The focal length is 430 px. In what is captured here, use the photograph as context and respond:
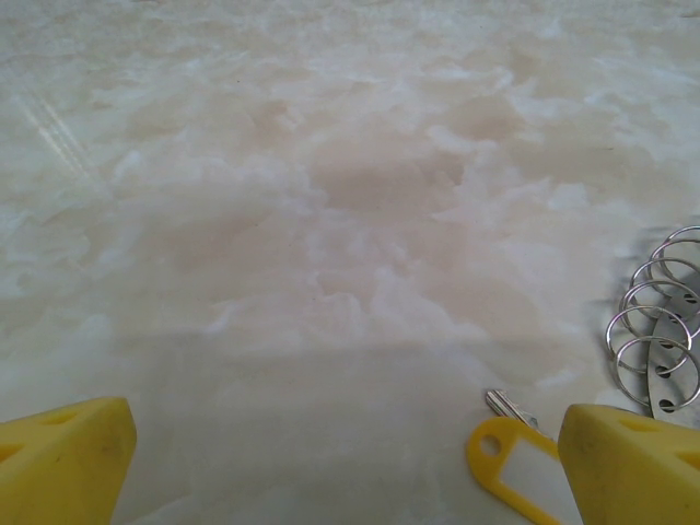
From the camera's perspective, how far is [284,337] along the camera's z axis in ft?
0.51

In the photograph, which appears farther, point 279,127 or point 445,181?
point 279,127

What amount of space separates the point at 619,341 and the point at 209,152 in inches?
7.57

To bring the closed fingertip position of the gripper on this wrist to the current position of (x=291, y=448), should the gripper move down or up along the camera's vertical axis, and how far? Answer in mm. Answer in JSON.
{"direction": "down", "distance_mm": 22}

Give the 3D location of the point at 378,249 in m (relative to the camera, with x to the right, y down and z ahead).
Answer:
(0.015, -0.007, 0.174)

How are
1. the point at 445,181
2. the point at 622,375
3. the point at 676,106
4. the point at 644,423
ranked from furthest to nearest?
the point at 676,106, the point at 445,181, the point at 622,375, the point at 644,423

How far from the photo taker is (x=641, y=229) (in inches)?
6.86

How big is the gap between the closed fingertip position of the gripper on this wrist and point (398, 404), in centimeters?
5.0

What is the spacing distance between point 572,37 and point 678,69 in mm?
59

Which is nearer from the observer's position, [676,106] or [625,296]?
[625,296]

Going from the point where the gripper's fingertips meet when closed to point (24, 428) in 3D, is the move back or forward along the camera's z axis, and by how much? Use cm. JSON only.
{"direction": "back", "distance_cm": 1.7}

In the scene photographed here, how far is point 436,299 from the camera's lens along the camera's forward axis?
160 mm

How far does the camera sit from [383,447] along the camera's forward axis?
132 mm

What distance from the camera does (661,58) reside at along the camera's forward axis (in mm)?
240

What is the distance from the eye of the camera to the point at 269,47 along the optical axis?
263mm

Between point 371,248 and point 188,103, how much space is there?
0.462 ft

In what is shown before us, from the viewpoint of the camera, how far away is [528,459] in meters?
0.13

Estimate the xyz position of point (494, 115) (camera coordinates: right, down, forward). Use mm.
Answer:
(78, -77, 218)

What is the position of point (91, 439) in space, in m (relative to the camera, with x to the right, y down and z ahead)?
(-0.048, 0.033, 0.081)

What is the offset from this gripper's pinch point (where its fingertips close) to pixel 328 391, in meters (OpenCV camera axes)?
(-0.005, 0.007, 0.049)

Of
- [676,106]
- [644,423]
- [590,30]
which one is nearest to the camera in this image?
[644,423]

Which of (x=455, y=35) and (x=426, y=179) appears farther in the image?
(x=455, y=35)

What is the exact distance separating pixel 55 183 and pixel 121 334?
9.8cm

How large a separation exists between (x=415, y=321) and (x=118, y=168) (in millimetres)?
160

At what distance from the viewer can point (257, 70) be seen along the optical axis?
25.0 centimetres

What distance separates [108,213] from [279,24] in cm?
17.2

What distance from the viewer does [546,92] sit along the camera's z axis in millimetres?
227
